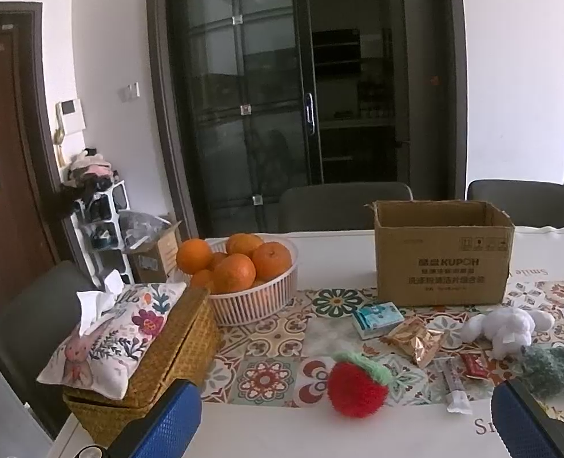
Question: ok so point <502, 31> and point <520, 405>, which one is further away from the camera in this shot
Tell me briefly.
Answer: Probably point <502, 31>.

Question: ok so point <143, 314> and point <381, 169>, which one is further away from the camera in this shot
Tell me briefly.
Answer: Probably point <381, 169>.

Question: ok so point <144, 136> and point <141, 445>, which one is further away from the camera in this shot
Tell me briefly.
Answer: Probably point <144, 136>.

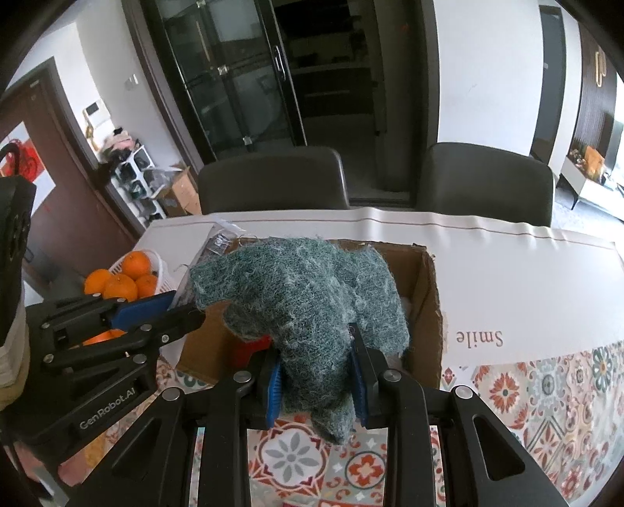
Question: ok so point <458, 187> and point <421, 394>, which one is further away from the camera in this shot
Tell me briefly.
Answer: Probably point <458, 187>.

Question: ok so point <123, 237> and point <459, 351>, which one is further away from the camera in this shot
Tell me briefly.
Answer: Probably point <123, 237>.

Question: ok so point <384, 296> and point <215, 164>, which one is further away from the camera in this shot
Tell me briefly.
Answer: Probably point <215, 164>.

